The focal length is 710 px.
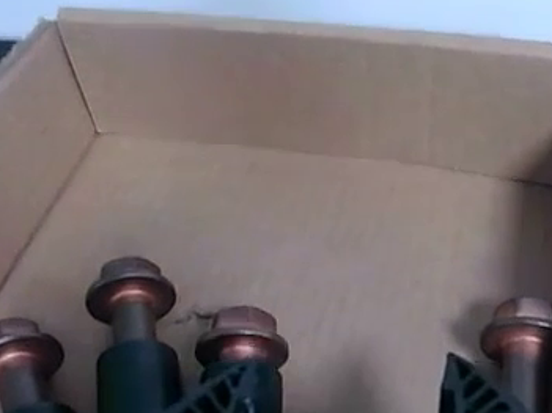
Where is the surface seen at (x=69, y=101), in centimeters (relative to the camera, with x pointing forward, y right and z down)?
(21.7, -6.0, -3.0)

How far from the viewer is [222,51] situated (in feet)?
0.64

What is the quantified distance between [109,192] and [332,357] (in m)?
0.09

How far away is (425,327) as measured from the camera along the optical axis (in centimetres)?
16.2

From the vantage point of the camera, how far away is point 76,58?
0.21 metres

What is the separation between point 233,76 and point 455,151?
2.52 inches

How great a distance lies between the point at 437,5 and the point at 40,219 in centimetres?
13.8

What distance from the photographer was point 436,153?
19.3 cm

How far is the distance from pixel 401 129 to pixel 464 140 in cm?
1.7

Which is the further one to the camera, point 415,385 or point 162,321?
point 162,321

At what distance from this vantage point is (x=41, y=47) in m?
0.20

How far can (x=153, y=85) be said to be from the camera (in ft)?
0.69

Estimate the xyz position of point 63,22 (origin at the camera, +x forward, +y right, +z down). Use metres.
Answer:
(0.207, -0.058, -0.050)

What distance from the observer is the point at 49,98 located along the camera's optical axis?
8.23 inches

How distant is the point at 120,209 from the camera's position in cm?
20.4

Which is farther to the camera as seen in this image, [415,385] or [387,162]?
[387,162]

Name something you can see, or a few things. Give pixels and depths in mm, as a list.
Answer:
- cardboard box (340,91): 192 mm
